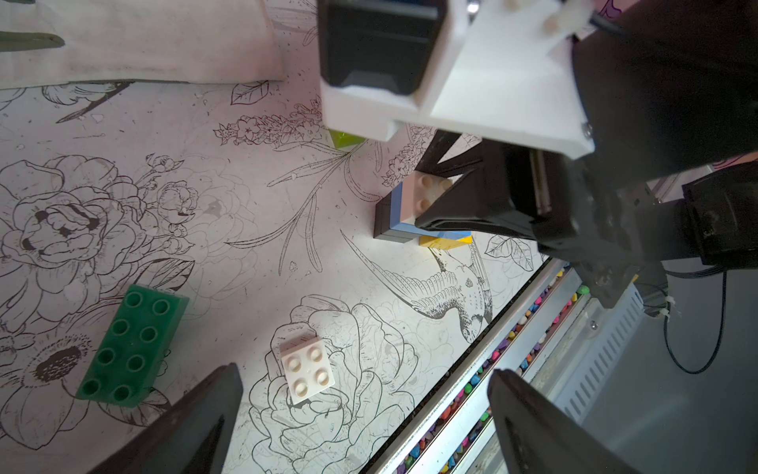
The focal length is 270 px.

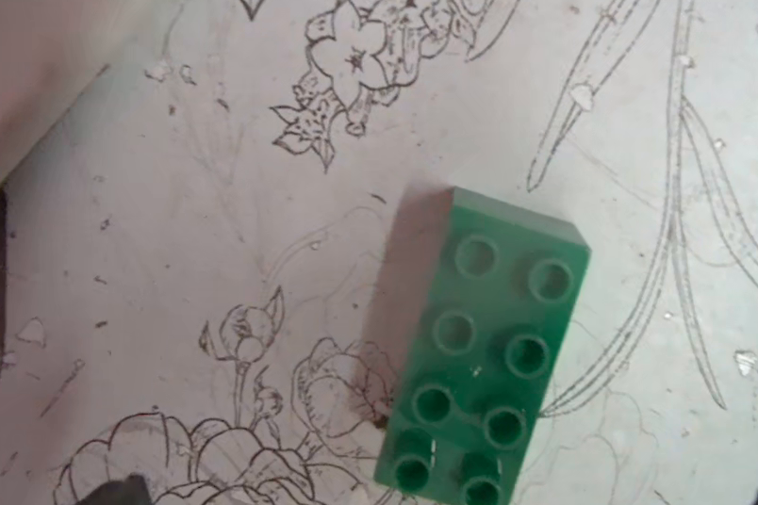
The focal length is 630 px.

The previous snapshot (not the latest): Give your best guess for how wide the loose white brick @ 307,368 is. 3.2 cm
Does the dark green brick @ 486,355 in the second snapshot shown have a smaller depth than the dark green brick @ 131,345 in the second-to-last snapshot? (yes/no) yes
